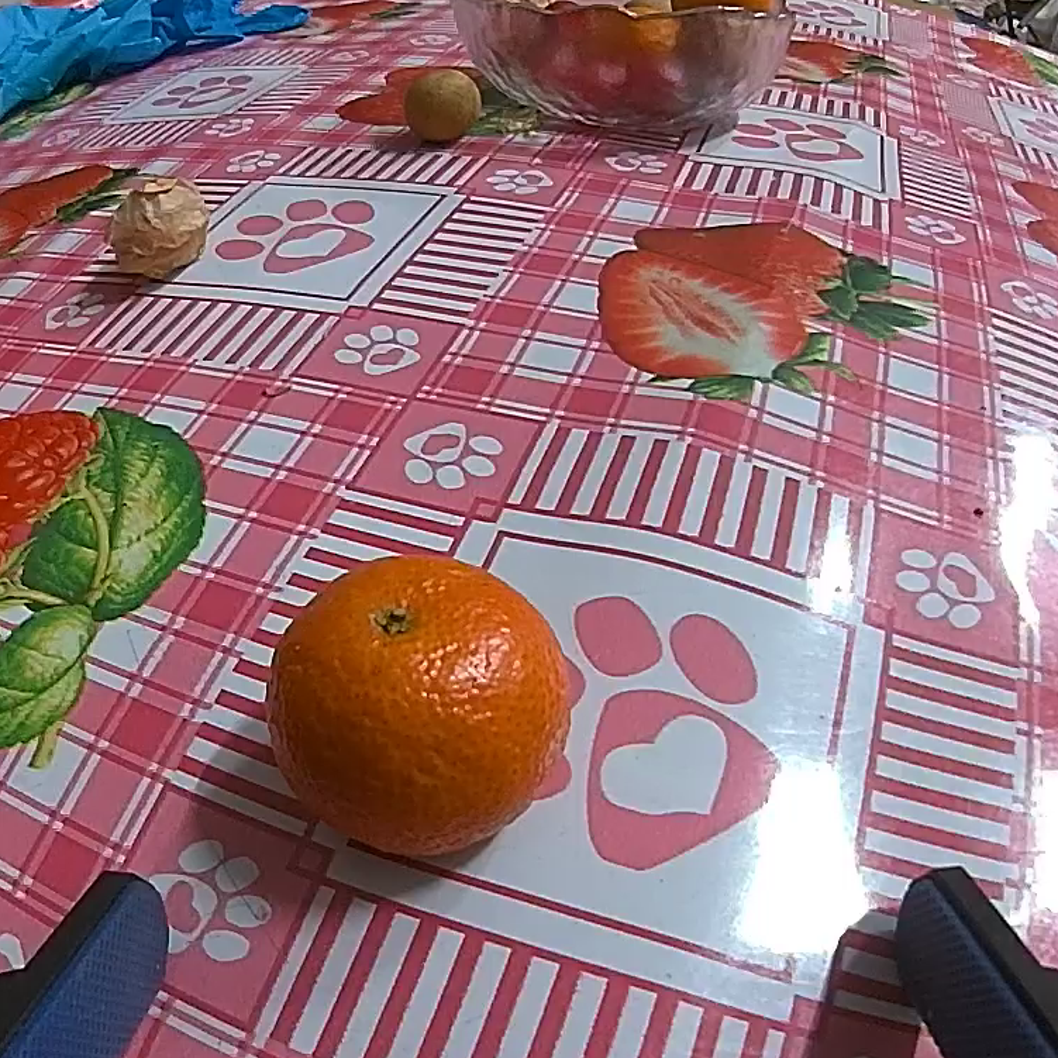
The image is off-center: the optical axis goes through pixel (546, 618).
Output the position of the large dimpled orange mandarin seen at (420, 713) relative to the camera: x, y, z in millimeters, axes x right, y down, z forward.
-12, 9, 97

